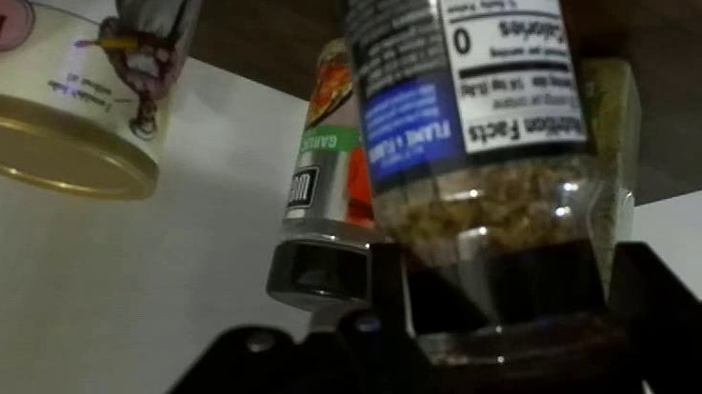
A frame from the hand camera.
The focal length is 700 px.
1. farther from camera: pixel column 226, row 187 or pixel column 609, row 341?
Between pixel column 226, row 187 and pixel column 609, row 341, the object deeper in the scene is pixel column 226, row 187.
2. What's the z-distance of pixel column 119, row 109 from the camera (millimetres)?
Pixel column 119, row 109 sits 207 millimeters from the camera.
3. What distance separates pixel column 119, row 109 from pixel column 226, row 187 (millimetres)?
The distance of pixel column 119, row 109 from pixel column 226, row 187 is about 264 millimeters.
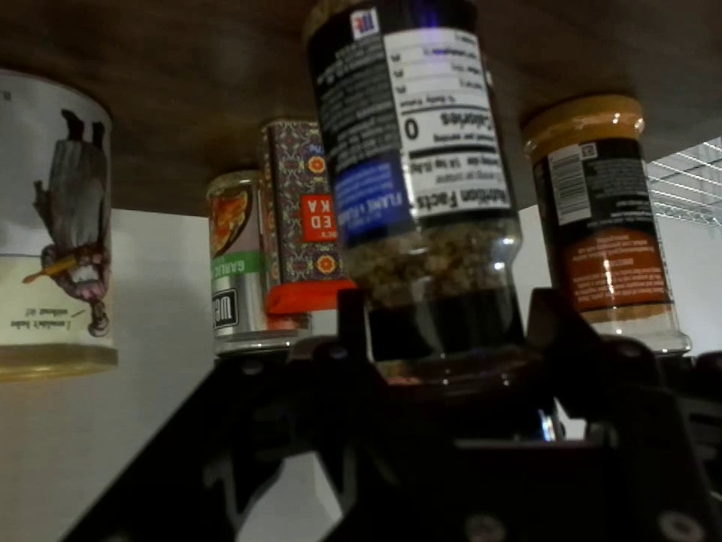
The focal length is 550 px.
4. farther from camera: pixel column 415, row 71 or pixel column 221, row 293?
Between pixel column 415, row 71 and pixel column 221, row 293, the object deeper in the scene is pixel column 221, row 293.
5. What's the z-distance of pixel column 58, row 287 from the camera (millimetres)?
Pixel column 58, row 287 sits 179 millimeters from the camera.
6. What distance separates pixel column 587, row 92 from pixel column 58, row 287 (millimetres)?
The distance of pixel column 587, row 92 from pixel column 58, row 287 is about 227 millimeters.
